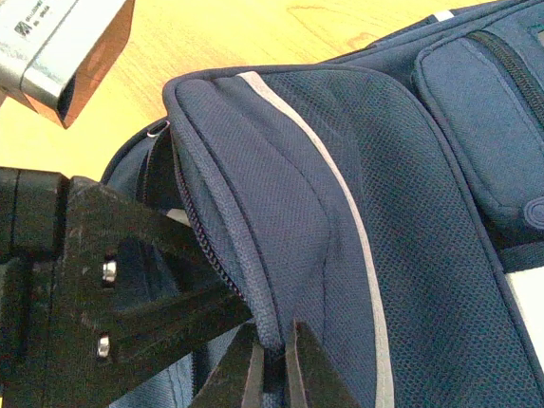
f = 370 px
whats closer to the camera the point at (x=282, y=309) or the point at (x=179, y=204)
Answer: The point at (x=282, y=309)
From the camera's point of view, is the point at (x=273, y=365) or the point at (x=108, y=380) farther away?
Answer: The point at (x=108, y=380)
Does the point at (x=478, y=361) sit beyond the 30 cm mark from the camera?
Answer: No
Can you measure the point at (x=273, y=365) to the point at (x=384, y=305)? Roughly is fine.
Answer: 9 cm
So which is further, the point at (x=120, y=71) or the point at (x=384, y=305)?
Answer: The point at (x=120, y=71)
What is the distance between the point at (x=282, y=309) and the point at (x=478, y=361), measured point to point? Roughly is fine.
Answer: 10 cm
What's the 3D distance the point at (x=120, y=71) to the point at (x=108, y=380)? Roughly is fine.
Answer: 50 cm
